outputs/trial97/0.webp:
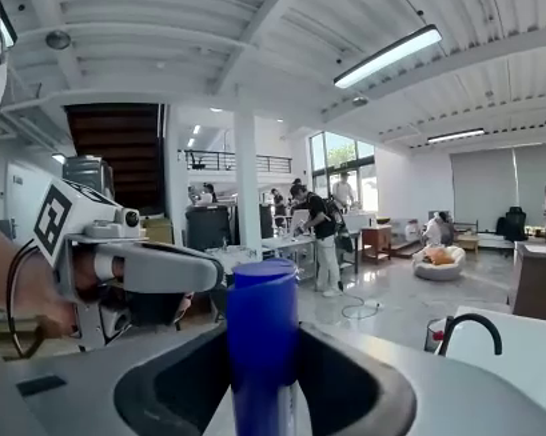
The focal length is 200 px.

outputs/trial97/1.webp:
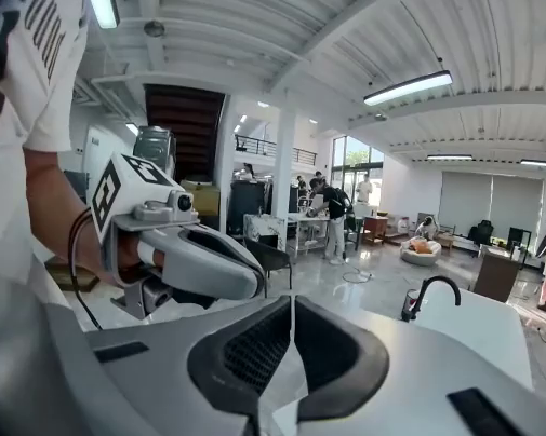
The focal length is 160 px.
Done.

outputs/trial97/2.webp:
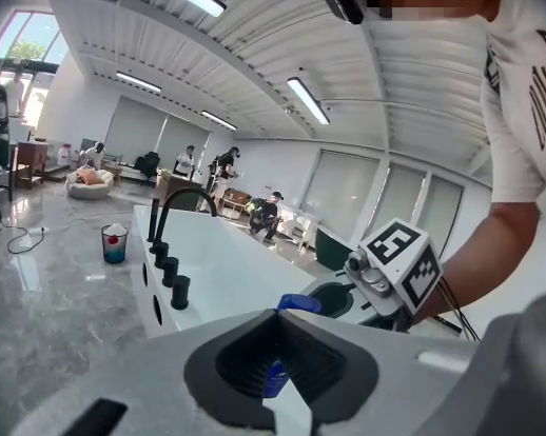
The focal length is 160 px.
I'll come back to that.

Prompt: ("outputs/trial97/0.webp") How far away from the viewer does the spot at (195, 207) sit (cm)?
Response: ~257 cm

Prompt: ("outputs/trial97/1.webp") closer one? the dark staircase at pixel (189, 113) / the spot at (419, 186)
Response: The dark staircase at pixel (189, 113)

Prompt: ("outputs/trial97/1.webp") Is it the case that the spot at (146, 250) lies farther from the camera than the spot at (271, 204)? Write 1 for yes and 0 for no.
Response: 0

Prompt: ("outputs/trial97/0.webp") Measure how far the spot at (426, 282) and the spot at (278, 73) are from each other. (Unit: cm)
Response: ~373 cm

